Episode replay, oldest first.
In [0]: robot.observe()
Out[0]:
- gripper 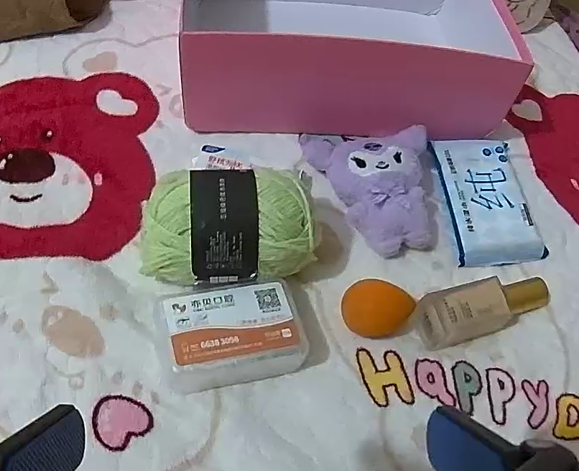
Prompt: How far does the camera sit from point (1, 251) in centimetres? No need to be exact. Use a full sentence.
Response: Along the camera's viewing axis, point (1, 251) is 37 centimetres out.

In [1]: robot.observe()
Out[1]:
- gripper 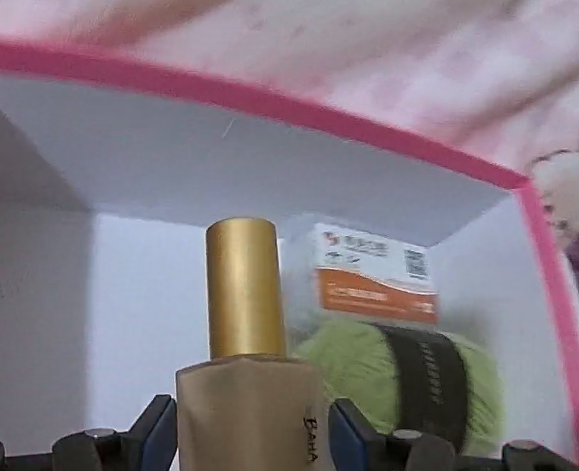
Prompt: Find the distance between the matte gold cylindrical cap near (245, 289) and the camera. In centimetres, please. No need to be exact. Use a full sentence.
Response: The camera sees the matte gold cylindrical cap near (245, 289) at a depth of 15 centimetres.

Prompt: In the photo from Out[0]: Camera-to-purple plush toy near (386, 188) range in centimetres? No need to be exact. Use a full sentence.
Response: From where the picture was taken, the purple plush toy near (386, 188) is about 41 centimetres away.

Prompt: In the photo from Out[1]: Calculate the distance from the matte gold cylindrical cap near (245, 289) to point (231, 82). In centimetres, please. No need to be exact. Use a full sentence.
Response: The distance from the matte gold cylindrical cap near (245, 289) to point (231, 82) is 8 centimetres.

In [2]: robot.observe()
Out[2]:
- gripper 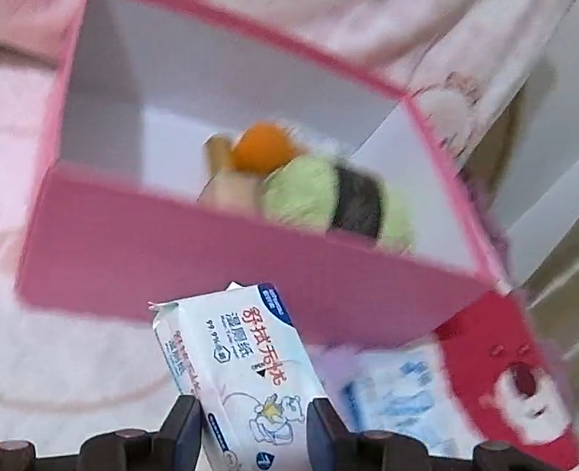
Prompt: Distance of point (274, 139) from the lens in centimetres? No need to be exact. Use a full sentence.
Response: The camera's distance to point (274, 139) comes out to 40 centimetres.

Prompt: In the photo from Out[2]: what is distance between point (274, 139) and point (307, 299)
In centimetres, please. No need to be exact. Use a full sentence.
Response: The distance from point (274, 139) to point (307, 299) is 14 centimetres.

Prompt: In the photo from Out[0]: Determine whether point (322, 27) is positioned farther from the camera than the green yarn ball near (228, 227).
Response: Yes

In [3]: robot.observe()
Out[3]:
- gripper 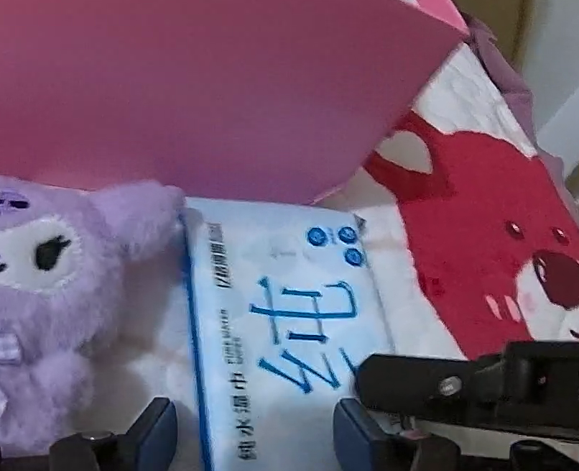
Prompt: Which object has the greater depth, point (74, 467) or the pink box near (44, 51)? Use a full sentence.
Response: From the camera's viewpoint, the farther of point (74, 467) and the pink box near (44, 51) is the pink box near (44, 51).

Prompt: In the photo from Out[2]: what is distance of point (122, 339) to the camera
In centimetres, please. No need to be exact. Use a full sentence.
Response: The picture puts point (122, 339) at a depth of 29 centimetres.

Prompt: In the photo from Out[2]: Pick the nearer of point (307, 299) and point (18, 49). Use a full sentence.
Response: In the depth comparison of point (307, 299) and point (18, 49), the closer one is point (307, 299).

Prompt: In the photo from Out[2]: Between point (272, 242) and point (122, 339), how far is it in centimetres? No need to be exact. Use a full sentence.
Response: Point (272, 242) lies at a distance from point (122, 339) of about 11 centimetres.

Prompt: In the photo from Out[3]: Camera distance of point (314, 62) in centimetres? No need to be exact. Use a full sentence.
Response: The distance between the lens and point (314, 62) is 16 centimetres.

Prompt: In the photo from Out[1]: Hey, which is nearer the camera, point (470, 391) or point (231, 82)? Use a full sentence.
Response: Comparing how far point (470, 391) and point (231, 82) are from the camera, the nearer is point (231, 82).

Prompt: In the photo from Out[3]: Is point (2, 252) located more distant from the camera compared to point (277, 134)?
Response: No

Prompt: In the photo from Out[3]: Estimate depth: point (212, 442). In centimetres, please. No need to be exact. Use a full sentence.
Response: Point (212, 442) lies at roughly 14 centimetres from the camera.

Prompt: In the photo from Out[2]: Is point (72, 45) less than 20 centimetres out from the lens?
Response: No

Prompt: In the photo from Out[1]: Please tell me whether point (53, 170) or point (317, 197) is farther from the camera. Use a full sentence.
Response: Of point (53, 170) and point (317, 197), the more remote from the camera is point (317, 197).

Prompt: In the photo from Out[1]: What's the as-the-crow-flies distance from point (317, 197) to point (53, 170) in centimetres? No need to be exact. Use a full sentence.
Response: The real-world distance between point (317, 197) and point (53, 170) is approximately 13 centimetres.

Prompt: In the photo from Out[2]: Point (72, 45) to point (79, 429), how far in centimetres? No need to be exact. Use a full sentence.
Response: Taking depth into account, point (72, 45) and point (79, 429) are 20 centimetres apart.

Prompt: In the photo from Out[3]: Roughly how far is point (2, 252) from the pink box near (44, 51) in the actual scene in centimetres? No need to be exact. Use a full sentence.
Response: As the crow flies, point (2, 252) to the pink box near (44, 51) is 6 centimetres.

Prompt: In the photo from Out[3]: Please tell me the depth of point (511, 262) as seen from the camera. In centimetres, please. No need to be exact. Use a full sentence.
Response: Judging by eye, point (511, 262) is 27 centimetres from the camera.

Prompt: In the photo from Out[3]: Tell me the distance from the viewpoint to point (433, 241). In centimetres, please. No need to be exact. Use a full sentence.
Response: Point (433, 241) sits 25 centimetres from the camera.

